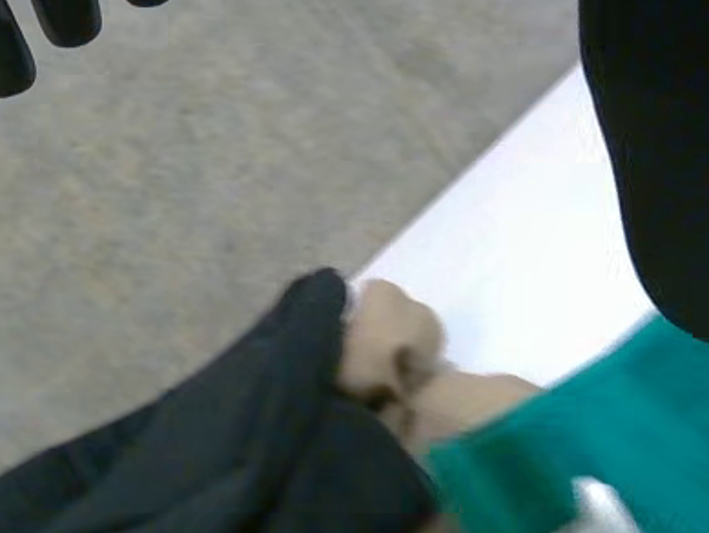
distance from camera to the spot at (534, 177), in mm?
approximately 565 mm

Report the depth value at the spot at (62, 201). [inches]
approximately 22.3 in

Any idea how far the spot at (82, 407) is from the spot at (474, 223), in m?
approximately 0.365 m

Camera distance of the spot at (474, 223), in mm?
approximately 574 mm

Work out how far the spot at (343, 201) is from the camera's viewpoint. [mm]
approximately 648 mm

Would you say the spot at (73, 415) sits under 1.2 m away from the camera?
yes

